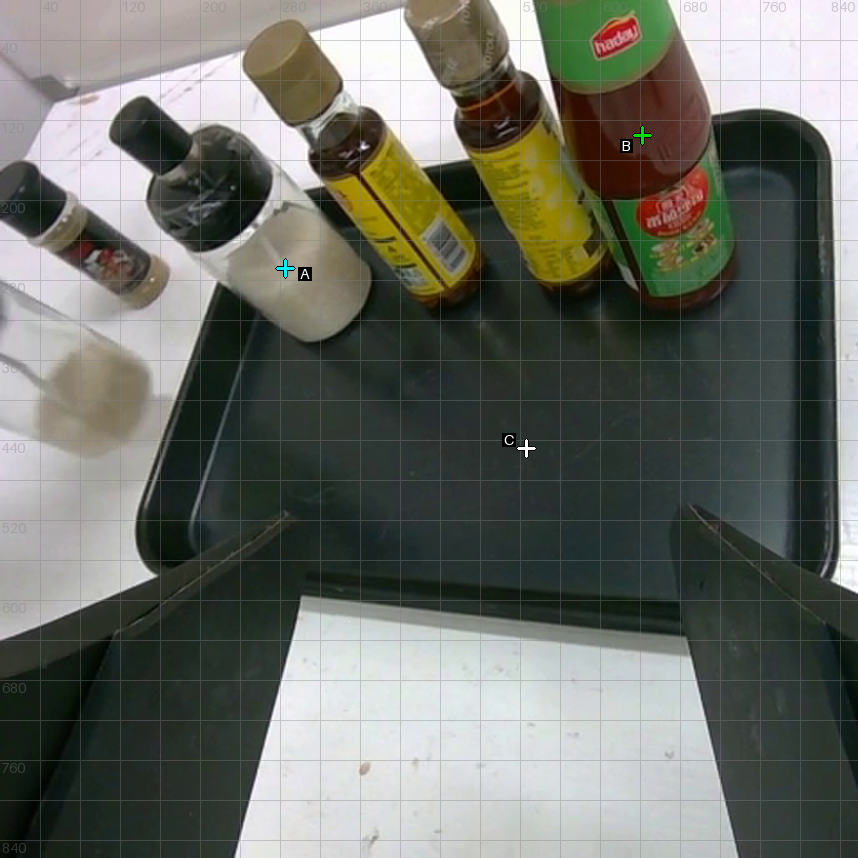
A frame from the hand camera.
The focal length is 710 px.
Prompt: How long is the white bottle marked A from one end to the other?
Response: Approx. 5.7 in.

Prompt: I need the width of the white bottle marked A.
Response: Approx. 2.4 in.

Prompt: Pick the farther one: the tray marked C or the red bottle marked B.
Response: The tray.

